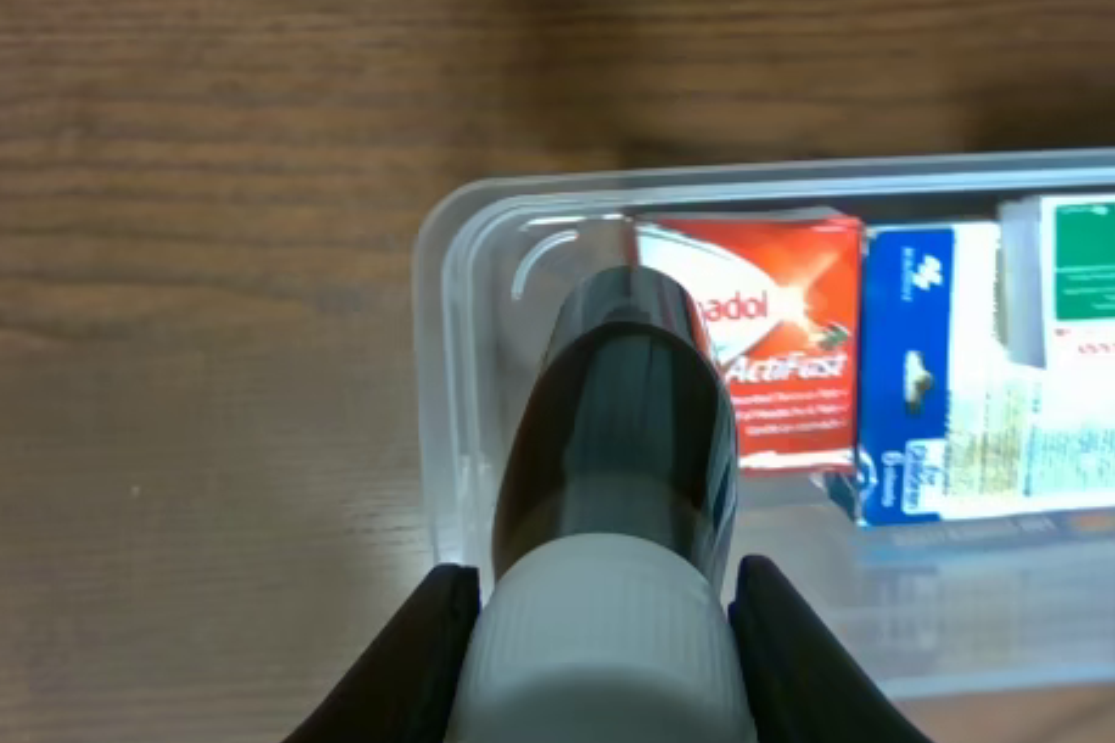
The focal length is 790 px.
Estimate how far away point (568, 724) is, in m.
0.07
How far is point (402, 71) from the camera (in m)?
0.26
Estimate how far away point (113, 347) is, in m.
0.27
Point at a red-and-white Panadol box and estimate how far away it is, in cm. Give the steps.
Pixel: (765, 264)
Edges: (748, 215), (748, 468)
Apparent span = 468 - 215 = 253 px
Real span ≈ 7.9 cm
Distance from the camera = focal length · real span / apparent span = 790 · 7.9 / 253 = 24.7 cm
